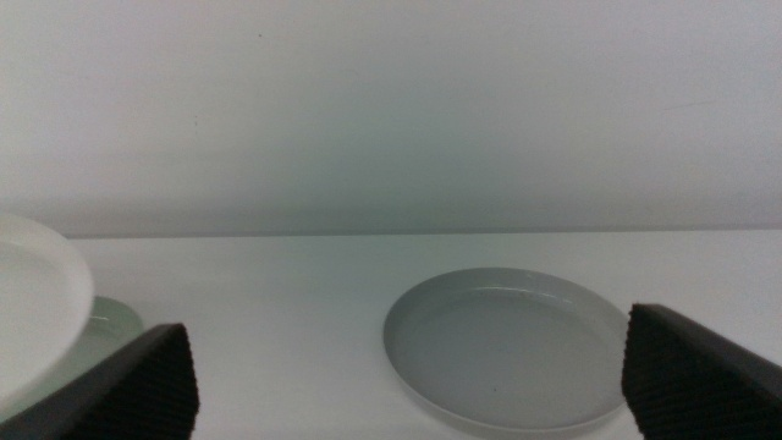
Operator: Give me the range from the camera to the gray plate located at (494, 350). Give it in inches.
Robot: 17.2
